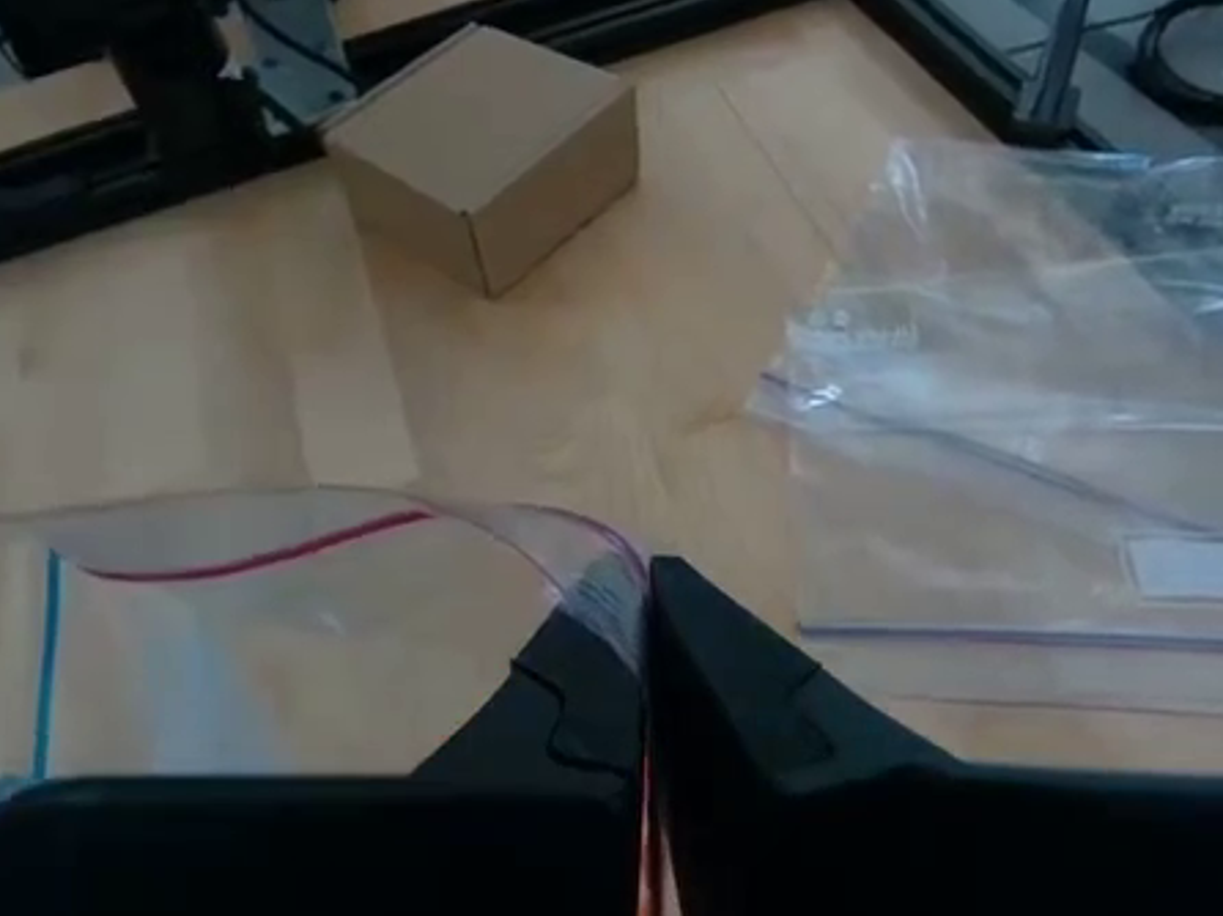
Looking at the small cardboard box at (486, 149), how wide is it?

~12.1 cm

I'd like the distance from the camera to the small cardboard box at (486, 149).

~38.4 cm

